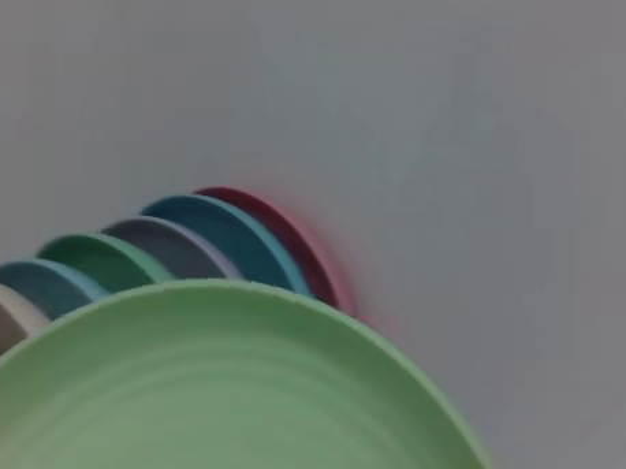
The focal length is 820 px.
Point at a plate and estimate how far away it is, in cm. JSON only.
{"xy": [230, 230], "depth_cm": 47.0}
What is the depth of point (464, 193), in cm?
43.3
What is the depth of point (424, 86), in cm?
43.2
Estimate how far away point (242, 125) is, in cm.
50.3
